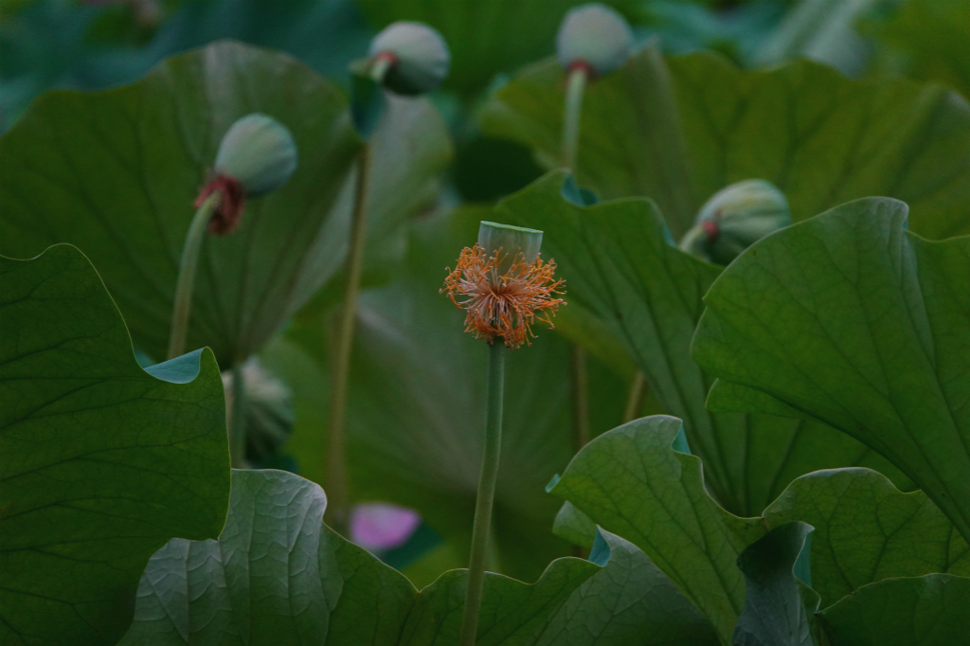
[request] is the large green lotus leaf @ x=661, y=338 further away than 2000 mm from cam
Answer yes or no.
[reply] No.
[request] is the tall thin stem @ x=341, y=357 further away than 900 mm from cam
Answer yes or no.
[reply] Yes.
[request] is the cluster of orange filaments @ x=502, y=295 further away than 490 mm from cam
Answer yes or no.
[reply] Yes.
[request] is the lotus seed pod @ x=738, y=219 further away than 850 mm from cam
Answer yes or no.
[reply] Yes.
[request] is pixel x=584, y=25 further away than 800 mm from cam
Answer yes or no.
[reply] Yes.
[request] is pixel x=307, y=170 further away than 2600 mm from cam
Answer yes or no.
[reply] No.
